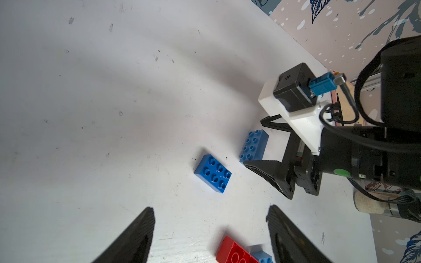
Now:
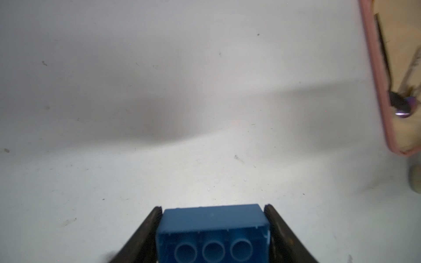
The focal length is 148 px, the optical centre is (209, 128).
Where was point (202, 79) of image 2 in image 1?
[261, 79]
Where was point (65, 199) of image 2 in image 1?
[191, 102]
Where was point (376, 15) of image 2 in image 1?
[337, 93]
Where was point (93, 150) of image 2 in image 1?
[209, 85]
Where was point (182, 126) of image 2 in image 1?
[249, 97]
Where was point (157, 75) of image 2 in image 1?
[243, 66]
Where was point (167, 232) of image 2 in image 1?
moved
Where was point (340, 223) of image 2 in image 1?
[319, 204]
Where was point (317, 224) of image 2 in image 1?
[307, 198]
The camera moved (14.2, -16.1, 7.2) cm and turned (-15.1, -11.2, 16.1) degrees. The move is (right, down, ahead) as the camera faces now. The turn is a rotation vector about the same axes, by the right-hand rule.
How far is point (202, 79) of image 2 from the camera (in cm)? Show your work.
Match in image 1: (261, 79)
Lens distortion: small
Without the rotation = (261, 79) rotated by (15.1, 11.2, -16.1) degrees = (281, 2)
Parallax in x = 281 − 202 = 79 px
Pixels from centre = 281 − 209 = 72 px
Depth = (focal length × move right − pixels from centre × move ahead) / parallax = (148 × 14.2 − 72 × 7.2) / 79 = (2101.6 − 518.4) / 79 = 1583.2 / 79 = 20.0 cm
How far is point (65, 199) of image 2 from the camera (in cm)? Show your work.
Match in image 1: (191, 102)
Lens distortion: small
Without the rotation = (191, 102) rotated by (15.1, 11.2, -16.1) degrees = (207, 62)
Parallax in x = 207 − 65 = 142 px
Pixels from centre = 207 − 209 = -2 px
Depth = (focal length × move right − pixels from centre × move ahead) / parallax = (148 × 14.2 − (-2) × 7.2) / 142 = (2101.6 − (-14.4)) / 142 = 2116 / 142 = 14.9 cm
